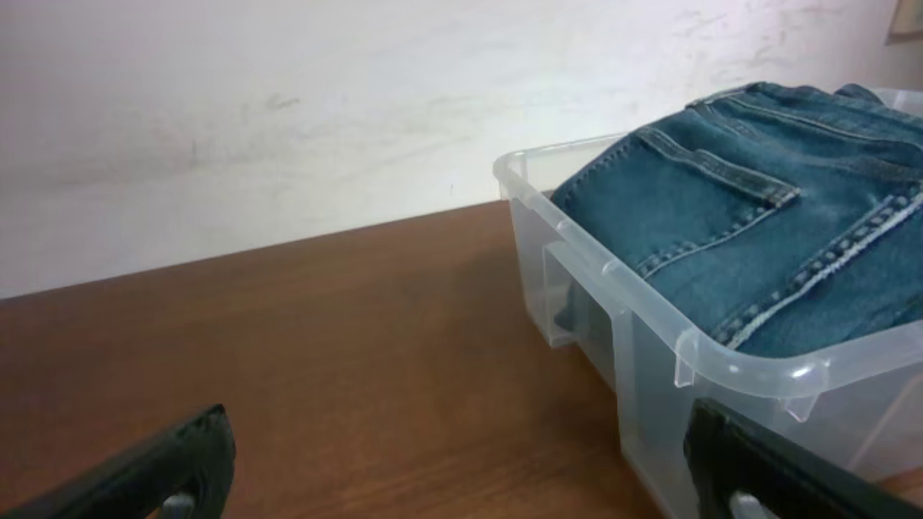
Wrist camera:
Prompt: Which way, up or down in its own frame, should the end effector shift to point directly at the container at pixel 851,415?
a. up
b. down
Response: b. down

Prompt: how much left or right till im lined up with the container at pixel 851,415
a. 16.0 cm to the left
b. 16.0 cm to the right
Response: b. 16.0 cm to the right

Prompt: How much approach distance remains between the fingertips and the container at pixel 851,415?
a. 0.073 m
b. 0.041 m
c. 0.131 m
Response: a. 0.073 m

